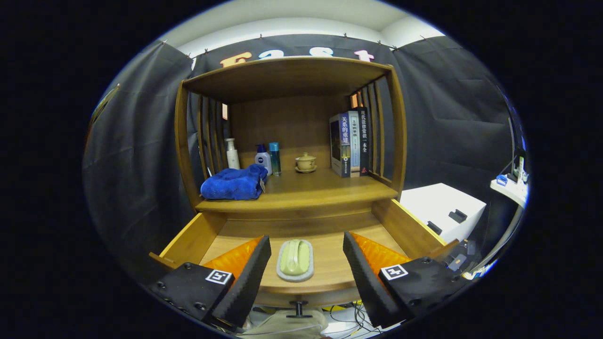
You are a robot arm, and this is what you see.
Q: If I'm looking through this camera, how far away is the teal bottle at <274, 158>?
A: Roughly 592 millimetres.
Q: Order the spot at pixel <191, 132> and the drawer at <188, 240> by distance to the camera: which is closest?
A: The drawer at <188, 240>.
Q: distance from camera to the cabinet at <395, 141>?
A: Roughly 340 millimetres.
Q: The saucer at <306, 171> or the spot at pixel <231, 213>: which one is farther away from the camera?
A: The saucer at <306, 171>.
Q: What's the distance from my viewpoint to the spot at pixel <204, 82>?
A: Roughly 273 millimetres.
Q: How distant is the drawer at <188, 240> from the saucer at <306, 171>?
A: Roughly 493 millimetres.
Q: From the camera's point of view, is the spot at pixel <265, 222> or the spot at pixel <326, 101> farther away?
A: The spot at pixel <326, 101>.
Q: What's the depth to the spot at pixel <342, 230>?
A: Roughly 410 millimetres.
